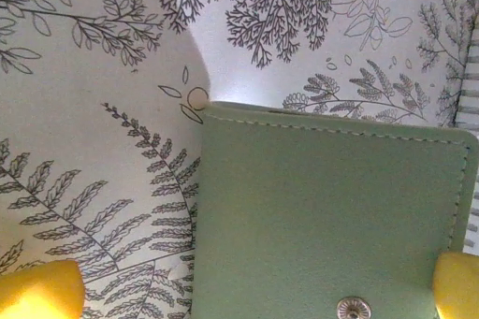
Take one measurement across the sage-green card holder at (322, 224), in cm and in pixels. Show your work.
Actual size ~ 6.9 cm
Edge pixels: (195, 232), (442, 252)
Size in the image = sqrt((442 - 195)**2 + (252 - 232)**2) = 248 px
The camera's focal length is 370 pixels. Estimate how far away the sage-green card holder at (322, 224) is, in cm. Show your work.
Depth = focal length * actual size / size in the image = 370 * 6.9 / 248 = 10.3 cm
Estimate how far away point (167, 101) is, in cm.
10.7
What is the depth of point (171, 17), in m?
0.103
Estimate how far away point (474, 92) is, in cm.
21.1
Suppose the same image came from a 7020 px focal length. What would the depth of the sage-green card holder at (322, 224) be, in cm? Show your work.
Depth = focal length * actual size / size in the image = 7020 * 6.9 / 248 = 195.3 cm
